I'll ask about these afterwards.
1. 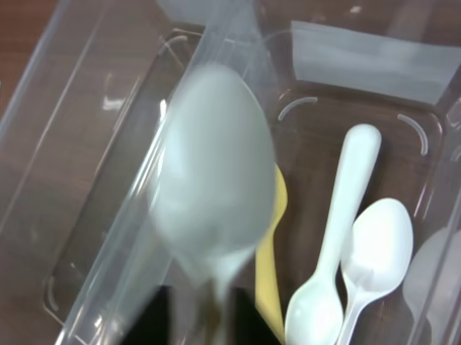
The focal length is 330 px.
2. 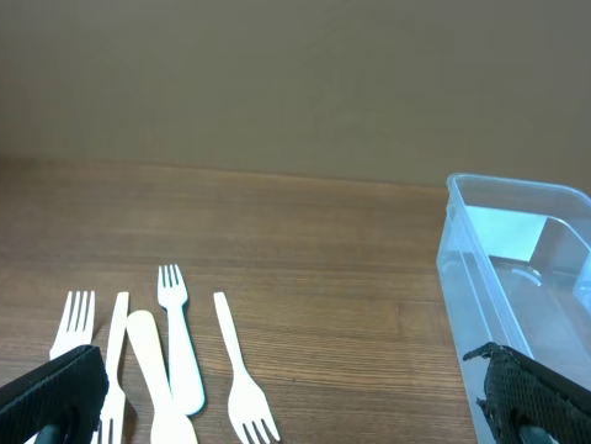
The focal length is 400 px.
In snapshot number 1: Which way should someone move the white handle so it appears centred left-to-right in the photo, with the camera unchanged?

Left.

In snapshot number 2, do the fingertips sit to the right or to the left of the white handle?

Right.

